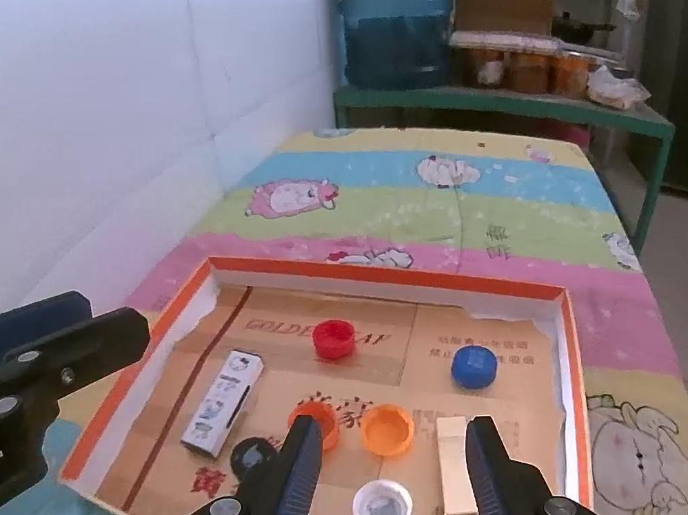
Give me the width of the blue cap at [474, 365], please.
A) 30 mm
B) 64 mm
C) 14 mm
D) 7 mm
A

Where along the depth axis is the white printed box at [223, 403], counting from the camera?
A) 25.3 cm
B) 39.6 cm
A

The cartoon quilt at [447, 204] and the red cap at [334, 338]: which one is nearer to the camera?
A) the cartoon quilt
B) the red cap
B

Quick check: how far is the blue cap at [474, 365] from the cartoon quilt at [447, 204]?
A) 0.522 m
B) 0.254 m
B

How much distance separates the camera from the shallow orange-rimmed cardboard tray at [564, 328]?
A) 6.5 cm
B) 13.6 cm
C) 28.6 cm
C

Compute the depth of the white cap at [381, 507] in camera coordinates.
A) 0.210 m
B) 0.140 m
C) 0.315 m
A

